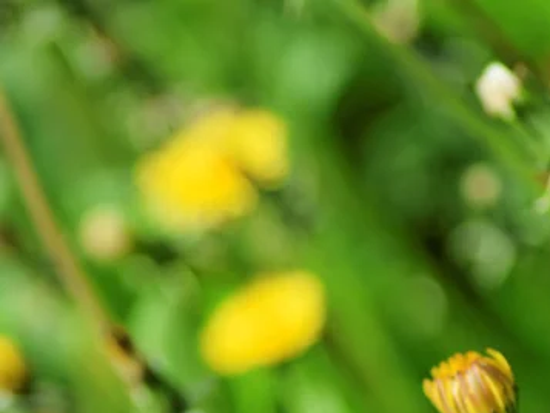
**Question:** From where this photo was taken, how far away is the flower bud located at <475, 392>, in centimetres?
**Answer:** Roughly 37.6 centimetres.

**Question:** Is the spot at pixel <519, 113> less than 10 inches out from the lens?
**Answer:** No.

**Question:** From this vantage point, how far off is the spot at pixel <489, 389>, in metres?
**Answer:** Roughly 0.376 metres.

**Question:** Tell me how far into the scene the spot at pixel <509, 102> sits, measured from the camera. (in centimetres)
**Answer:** Roughly 45.9 centimetres.

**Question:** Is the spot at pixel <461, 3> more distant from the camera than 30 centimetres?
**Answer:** Yes.

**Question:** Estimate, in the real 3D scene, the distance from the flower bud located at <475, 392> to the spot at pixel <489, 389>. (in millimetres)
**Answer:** Roughly 3 millimetres.

